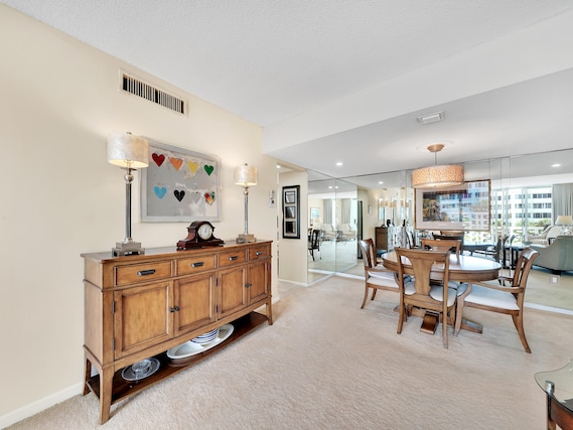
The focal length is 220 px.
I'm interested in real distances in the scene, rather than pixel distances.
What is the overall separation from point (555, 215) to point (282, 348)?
4.66 metres

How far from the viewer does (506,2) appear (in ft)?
4.74

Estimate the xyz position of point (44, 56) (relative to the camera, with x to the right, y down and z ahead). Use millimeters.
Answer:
(-1765, -1154, 1590)

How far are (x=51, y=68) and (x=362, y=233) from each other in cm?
607

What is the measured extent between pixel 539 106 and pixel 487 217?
240cm

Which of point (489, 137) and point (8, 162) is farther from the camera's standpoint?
point (489, 137)

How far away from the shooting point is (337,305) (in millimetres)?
3391

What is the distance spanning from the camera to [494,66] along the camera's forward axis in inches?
68.3

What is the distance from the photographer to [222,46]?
71.7 inches

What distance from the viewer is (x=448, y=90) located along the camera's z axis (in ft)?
6.27

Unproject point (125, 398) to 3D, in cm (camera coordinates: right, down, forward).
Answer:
(-113, 128, 153)

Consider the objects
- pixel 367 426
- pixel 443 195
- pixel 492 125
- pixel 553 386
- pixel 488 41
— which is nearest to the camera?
pixel 553 386

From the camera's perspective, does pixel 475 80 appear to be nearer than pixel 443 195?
Yes

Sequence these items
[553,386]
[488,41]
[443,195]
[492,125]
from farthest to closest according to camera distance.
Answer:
[443,195] > [492,125] > [488,41] > [553,386]

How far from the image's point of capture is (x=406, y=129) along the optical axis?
251 cm

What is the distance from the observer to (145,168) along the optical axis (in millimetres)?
2052

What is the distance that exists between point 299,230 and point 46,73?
3844 millimetres

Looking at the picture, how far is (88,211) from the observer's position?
1747 millimetres

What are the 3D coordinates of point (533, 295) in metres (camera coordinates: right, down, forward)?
(3.90, 1.27, 3.48)

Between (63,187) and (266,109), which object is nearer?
(63,187)

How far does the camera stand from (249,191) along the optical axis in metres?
3.17

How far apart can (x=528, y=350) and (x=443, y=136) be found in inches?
95.2

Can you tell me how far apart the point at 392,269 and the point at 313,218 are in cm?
283
